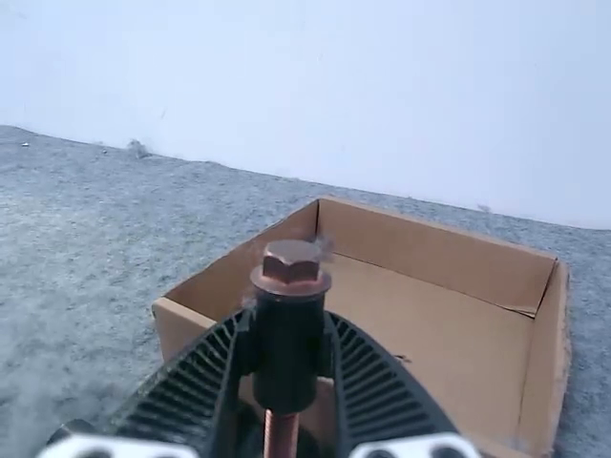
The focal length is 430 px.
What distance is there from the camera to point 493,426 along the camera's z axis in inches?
7.47

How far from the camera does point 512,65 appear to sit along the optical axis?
369 mm

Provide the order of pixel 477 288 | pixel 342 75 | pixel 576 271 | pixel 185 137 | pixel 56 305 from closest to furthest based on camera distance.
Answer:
pixel 56 305 < pixel 477 288 < pixel 576 271 < pixel 342 75 < pixel 185 137

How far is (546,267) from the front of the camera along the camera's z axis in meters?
0.253

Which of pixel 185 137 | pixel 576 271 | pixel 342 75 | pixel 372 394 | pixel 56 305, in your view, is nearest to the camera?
pixel 372 394

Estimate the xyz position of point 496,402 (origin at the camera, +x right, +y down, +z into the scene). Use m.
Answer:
(0.085, 0.081, 0.202)

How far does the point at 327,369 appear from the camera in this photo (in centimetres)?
11.3

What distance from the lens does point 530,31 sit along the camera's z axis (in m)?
0.355

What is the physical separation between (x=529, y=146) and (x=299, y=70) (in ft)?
0.762

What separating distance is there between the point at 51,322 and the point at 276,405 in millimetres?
178

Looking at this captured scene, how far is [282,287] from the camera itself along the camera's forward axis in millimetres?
106

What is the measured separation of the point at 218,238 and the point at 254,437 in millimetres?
201

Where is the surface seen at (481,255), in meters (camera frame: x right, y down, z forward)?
(0.104, 0.016, 0.270)

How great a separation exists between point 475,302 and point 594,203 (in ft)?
0.640

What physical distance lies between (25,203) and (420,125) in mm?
370

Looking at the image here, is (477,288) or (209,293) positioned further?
(477,288)

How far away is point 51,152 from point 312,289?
21.65 inches

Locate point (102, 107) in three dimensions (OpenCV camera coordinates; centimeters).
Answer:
(-27.4, -15.8, 55.7)

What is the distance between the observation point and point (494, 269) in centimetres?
27.0

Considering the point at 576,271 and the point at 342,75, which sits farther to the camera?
the point at 342,75

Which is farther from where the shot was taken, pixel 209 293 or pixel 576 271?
pixel 576 271

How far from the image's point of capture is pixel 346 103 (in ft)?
1.428

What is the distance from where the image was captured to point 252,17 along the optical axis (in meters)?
0.438
